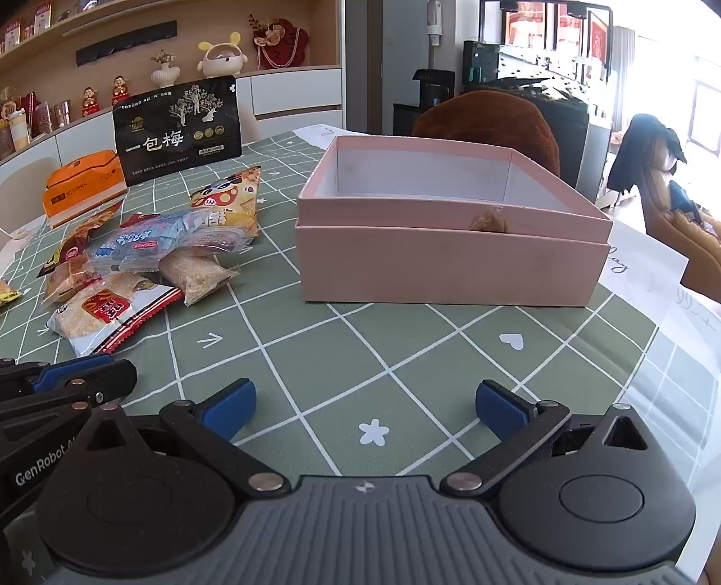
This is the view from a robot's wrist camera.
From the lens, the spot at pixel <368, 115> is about 3.003 metres away.
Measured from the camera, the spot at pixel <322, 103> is 1.306 metres away.
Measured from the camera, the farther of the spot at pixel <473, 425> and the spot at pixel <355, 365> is the spot at pixel <355, 365>.
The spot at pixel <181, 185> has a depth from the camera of 0.419 metres.
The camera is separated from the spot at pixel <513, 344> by 0.180 metres.
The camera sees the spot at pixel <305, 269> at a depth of 0.194 metres.
